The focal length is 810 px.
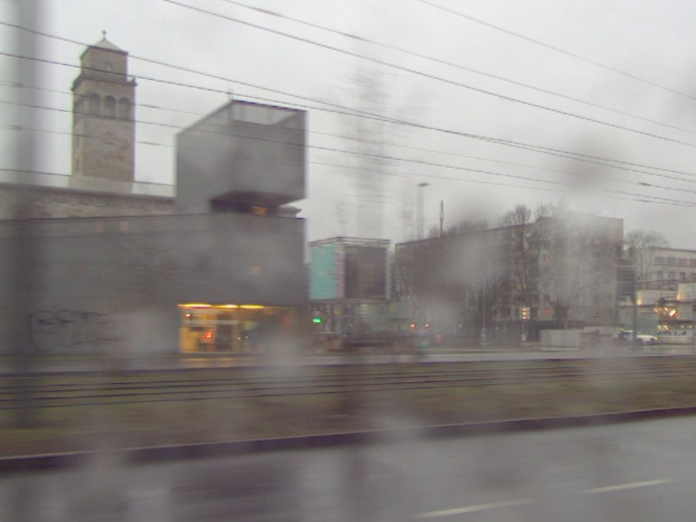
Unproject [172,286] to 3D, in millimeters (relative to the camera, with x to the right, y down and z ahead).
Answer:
(-9377, 1265, 42558)

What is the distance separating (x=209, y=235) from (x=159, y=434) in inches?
1407

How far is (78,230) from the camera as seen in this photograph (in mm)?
40137

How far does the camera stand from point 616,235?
32.3 metres

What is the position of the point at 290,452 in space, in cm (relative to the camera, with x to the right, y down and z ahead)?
(-65, 205, 887)

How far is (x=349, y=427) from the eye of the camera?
960 cm

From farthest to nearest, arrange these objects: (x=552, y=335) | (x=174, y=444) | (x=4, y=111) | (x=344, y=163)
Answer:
(x=552, y=335), (x=344, y=163), (x=4, y=111), (x=174, y=444)

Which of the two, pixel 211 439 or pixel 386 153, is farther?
pixel 386 153

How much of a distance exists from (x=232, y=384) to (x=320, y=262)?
53.9m

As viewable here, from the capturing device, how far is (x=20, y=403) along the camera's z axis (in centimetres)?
980

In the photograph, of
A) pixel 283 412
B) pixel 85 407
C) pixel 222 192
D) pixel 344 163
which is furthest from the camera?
pixel 222 192

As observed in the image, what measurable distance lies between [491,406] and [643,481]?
14.3 ft

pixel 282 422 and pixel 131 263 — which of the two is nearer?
pixel 282 422

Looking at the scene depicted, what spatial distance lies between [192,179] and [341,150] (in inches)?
1515

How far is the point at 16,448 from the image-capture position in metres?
7.57

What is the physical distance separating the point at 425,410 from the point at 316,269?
58.4m

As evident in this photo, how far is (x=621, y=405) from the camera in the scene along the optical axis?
12.8 meters

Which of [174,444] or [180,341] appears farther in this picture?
[180,341]

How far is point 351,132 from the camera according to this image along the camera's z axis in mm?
12246

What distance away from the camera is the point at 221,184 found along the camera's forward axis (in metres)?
45.6

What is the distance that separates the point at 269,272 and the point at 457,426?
116 ft

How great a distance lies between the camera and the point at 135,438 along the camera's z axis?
325 inches

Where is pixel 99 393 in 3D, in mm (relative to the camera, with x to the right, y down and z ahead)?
(-4184, 2138, 13265)
